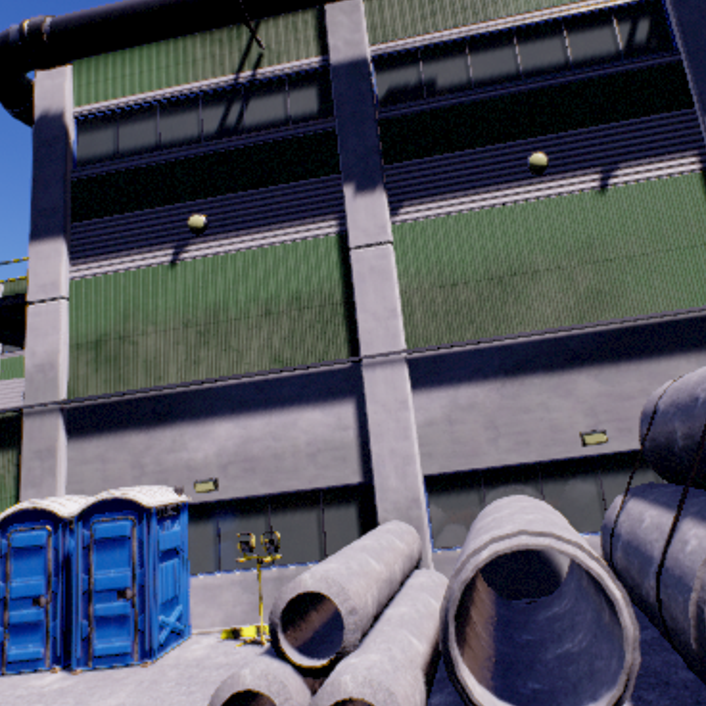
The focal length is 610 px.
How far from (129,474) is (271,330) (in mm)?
4434

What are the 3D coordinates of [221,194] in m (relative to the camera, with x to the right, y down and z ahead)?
(-3.15, -3.89, 14.88)

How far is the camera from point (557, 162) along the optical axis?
13.1 meters

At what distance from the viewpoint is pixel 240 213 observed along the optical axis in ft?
48.2

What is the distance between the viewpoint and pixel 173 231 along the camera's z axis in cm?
1503

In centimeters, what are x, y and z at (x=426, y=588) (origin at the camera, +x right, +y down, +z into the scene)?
(120, 366, 999)

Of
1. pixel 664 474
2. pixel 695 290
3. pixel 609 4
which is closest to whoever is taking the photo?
pixel 664 474

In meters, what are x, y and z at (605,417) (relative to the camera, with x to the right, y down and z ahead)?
(5.07, 1.25, 12.08)

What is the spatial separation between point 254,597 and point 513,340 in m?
7.51

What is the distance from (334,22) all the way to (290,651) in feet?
45.1

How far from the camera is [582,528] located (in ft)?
39.4

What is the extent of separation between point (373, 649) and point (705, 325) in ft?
30.4

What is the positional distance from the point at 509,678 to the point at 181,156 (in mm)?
13215

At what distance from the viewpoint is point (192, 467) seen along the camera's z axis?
13985mm

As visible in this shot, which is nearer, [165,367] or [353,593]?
[353,593]

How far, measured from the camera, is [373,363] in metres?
13.2

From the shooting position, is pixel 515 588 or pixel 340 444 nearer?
pixel 515 588

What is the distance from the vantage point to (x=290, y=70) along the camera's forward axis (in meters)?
15.0

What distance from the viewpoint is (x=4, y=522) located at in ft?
41.5

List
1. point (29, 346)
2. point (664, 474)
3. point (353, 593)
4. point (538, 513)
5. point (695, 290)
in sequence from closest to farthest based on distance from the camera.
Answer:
point (353, 593) → point (538, 513) → point (664, 474) → point (695, 290) → point (29, 346)

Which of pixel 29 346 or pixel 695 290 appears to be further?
pixel 29 346

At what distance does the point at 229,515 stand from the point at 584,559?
350 inches

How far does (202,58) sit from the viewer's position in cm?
1565
